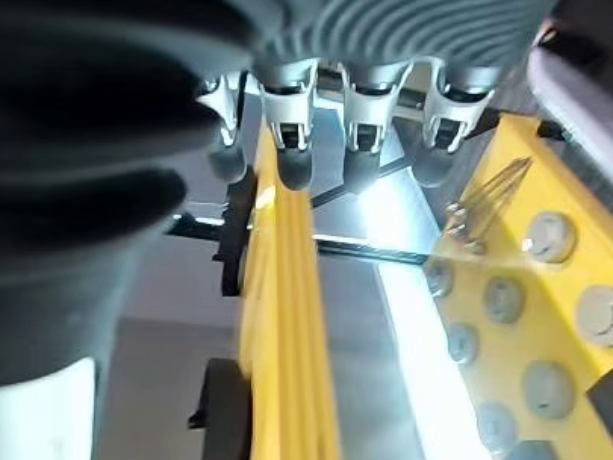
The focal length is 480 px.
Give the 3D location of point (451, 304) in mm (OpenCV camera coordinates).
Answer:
(323, 168, 1059)

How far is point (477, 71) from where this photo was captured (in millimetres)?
112

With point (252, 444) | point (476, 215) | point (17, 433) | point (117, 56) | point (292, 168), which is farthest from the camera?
point (476, 215)

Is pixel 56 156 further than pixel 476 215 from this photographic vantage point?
No

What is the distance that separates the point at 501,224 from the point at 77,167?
0.949 meters

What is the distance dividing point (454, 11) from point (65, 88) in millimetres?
67

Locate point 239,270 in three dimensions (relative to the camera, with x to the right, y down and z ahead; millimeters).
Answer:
(-127, 78, 902)

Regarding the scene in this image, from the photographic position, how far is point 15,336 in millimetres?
73

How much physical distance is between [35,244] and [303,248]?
463 mm

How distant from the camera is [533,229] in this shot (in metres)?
0.809

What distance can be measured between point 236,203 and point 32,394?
0.768 metres

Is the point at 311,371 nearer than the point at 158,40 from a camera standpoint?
No

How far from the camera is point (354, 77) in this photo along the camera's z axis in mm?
152

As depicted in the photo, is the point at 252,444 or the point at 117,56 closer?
the point at 117,56

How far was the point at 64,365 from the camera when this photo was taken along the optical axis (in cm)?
8.1

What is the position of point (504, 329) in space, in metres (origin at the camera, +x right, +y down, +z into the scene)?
(0.364, 0.183, 0.876)

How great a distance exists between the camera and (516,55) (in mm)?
108

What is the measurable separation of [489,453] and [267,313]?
58.5 cm

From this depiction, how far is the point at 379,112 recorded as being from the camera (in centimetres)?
16.8

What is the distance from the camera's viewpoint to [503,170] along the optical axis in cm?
93.5

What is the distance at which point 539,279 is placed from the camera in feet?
2.628

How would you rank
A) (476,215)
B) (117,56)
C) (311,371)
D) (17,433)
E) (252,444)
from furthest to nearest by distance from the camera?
(476,215) > (252,444) > (311,371) > (17,433) > (117,56)

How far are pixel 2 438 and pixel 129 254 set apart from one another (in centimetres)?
4.0
